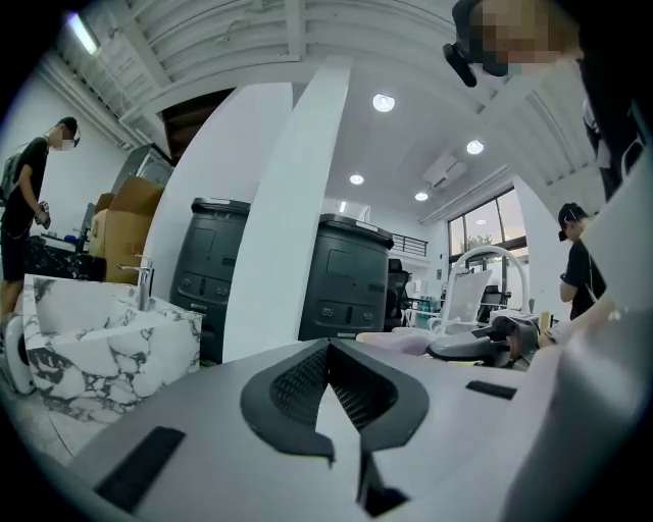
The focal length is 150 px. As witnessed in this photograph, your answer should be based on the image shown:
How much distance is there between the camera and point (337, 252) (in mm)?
775

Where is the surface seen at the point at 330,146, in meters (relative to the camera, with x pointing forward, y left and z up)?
(0.529, -0.022, 0.463)

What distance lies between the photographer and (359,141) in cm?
352.6

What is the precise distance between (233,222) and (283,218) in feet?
1.720

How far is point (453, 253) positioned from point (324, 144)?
6122 millimetres

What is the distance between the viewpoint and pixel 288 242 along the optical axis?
0.446 meters

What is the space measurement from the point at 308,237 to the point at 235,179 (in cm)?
106.9

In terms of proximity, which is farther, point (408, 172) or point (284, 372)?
point (408, 172)

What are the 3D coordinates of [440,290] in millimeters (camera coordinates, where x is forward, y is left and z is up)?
(4658, -4096, -991)

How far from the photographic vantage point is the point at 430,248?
5233 millimetres

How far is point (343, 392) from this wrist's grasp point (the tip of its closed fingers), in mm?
42

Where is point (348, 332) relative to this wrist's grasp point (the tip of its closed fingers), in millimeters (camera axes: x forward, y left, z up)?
(623, -113, -306)

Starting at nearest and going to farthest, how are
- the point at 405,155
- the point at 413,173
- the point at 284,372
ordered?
the point at 284,372 → the point at 405,155 → the point at 413,173

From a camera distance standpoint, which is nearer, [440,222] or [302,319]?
[302,319]

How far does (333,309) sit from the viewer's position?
28.72 inches

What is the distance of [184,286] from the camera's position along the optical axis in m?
0.679

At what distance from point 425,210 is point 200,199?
6.871m

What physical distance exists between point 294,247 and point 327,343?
373 mm

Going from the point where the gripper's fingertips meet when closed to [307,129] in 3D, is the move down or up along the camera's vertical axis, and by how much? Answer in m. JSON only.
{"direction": "up", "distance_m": 0.594}

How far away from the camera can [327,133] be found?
0.518 meters

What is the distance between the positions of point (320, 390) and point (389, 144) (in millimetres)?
5037

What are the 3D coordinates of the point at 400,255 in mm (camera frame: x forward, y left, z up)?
(5507, -2894, 258)

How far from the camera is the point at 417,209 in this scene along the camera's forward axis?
5465 millimetres

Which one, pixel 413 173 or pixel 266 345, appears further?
pixel 413 173

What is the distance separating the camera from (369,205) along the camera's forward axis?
217.39 inches

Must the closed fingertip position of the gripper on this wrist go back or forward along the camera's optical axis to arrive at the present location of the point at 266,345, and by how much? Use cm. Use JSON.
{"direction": "forward", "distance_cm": 29.3}

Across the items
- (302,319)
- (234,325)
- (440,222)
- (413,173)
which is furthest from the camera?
(440,222)
